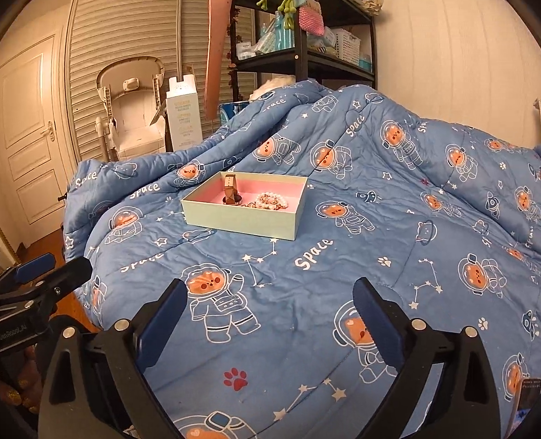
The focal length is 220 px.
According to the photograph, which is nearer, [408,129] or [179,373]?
[179,373]

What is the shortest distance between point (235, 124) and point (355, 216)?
1.452 ft

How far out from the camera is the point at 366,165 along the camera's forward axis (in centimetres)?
47.9

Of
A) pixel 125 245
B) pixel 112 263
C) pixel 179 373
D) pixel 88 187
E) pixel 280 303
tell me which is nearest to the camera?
pixel 179 373

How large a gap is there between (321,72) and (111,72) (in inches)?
52.57

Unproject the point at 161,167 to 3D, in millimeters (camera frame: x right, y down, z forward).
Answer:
(-259, -124, 454)

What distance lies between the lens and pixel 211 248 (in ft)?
1.030

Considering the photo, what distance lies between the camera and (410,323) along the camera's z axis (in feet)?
0.211

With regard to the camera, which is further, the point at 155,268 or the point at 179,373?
the point at 155,268

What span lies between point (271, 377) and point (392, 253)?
24.5 centimetres

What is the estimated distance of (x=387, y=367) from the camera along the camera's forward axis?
0.147m

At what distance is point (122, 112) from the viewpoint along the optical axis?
3.448ft

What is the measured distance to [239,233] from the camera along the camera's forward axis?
0.347 meters

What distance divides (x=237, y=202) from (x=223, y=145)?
17.5 centimetres

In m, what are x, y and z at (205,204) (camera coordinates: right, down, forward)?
(-0.105, -0.024, 0.338)

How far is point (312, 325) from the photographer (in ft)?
0.667

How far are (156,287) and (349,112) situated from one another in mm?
536

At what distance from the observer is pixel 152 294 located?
8.85 inches

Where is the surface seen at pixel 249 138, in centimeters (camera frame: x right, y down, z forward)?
(-5.3, -20.5, 51.4)

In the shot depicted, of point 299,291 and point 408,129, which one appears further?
point 408,129

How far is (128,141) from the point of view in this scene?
108.5cm

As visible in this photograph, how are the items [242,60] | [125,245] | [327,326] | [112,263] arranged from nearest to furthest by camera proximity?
[327,326], [112,263], [125,245], [242,60]

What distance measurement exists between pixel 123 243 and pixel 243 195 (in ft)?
0.873
